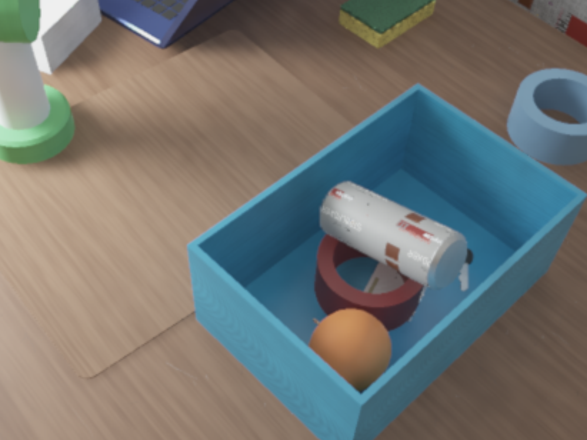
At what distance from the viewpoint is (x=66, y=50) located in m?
0.96

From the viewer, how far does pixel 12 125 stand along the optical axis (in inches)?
32.66

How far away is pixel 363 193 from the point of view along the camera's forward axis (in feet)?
2.29

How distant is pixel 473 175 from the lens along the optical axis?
78.3 cm

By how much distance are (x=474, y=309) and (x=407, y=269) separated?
65 mm

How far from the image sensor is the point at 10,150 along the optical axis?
0.83 m

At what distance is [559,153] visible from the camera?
0.87 meters

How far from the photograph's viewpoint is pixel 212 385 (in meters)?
0.69

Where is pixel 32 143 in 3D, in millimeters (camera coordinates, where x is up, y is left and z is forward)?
(82, 281, 827)

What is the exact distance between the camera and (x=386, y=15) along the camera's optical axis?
3.272 ft

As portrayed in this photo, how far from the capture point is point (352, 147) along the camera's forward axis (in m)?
0.74

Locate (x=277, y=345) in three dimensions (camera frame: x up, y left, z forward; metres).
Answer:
(-0.101, 0.013, 0.614)

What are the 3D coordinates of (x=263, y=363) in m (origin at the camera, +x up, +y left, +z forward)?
(-0.125, 0.026, 0.663)
